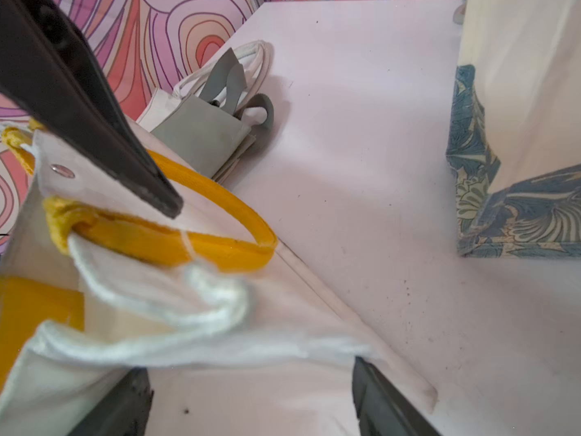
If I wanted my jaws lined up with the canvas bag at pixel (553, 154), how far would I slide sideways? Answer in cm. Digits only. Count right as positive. +15.5
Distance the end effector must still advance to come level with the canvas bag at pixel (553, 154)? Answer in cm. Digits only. 8.2
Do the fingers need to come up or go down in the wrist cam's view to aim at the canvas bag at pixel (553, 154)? up
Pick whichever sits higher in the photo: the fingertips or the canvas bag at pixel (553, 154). the canvas bag at pixel (553, 154)
